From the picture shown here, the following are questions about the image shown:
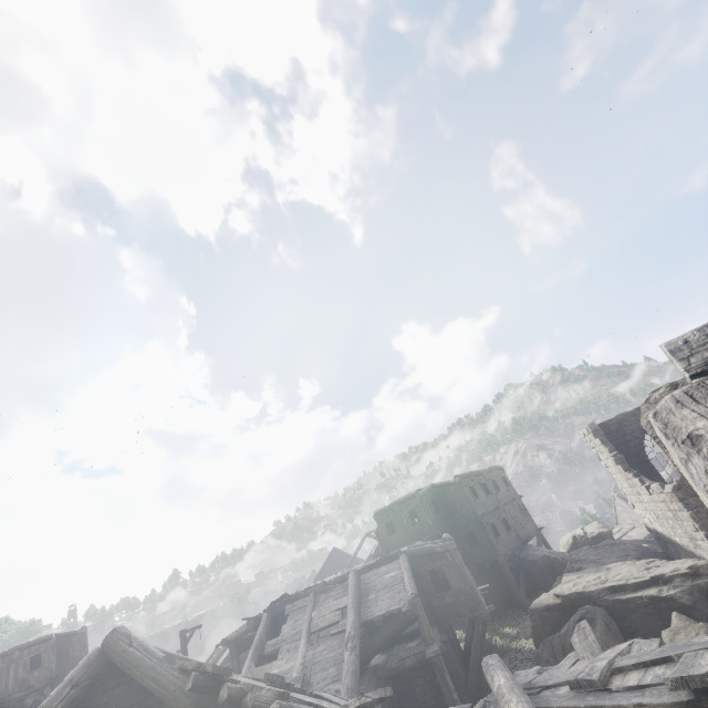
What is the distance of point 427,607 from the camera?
50.1 ft

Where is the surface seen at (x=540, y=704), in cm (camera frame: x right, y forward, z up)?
(289, 550, -544)

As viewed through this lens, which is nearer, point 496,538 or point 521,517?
point 496,538

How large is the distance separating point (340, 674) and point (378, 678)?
2169mm

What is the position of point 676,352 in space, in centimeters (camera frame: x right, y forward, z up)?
(175, 192, 1)

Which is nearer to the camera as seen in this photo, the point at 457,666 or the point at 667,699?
the point at 667,699

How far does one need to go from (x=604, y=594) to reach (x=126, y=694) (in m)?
17.3

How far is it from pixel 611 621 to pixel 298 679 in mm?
12122

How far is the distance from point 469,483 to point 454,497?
1639mm

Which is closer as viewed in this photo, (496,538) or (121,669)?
(121,669)

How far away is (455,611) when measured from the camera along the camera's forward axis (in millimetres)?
15203

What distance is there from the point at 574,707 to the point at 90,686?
7.70 metres

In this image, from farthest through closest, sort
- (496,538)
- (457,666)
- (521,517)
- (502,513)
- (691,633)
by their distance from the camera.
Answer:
1. (521,517)
2. (502,513)
3. (496,538)
4. (457,666)
5. (691,633)

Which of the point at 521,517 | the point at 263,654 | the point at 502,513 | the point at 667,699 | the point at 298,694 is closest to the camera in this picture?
the point at 667,699

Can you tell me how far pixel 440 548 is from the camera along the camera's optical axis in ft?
53.2

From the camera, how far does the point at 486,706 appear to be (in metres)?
5.97

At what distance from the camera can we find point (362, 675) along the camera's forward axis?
43.0 ft

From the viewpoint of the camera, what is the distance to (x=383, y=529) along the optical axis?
27.2m

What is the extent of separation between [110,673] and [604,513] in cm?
6956

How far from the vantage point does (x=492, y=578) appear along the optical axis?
25.4m

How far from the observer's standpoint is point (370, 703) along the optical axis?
15.9ft

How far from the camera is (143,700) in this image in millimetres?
6383

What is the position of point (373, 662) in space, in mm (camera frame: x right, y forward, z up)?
(766, 14016, -12198)
